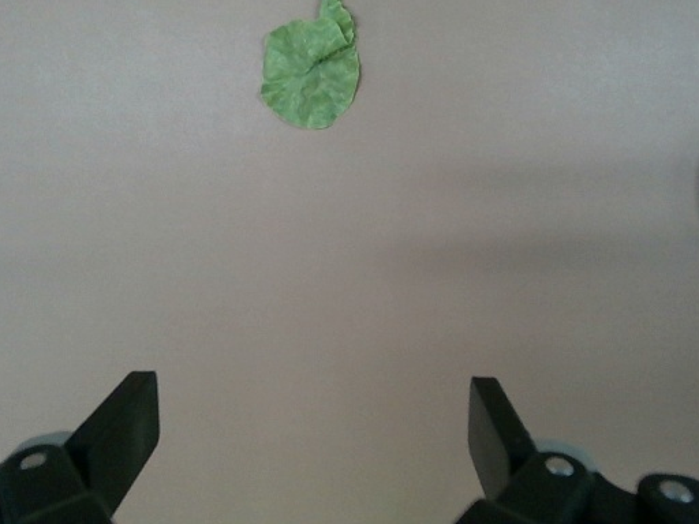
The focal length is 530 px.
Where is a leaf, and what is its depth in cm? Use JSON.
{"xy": [311, 59], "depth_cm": 54.9}
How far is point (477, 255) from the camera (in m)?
0.595
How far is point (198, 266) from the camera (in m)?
0.598
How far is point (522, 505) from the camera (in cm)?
9.0
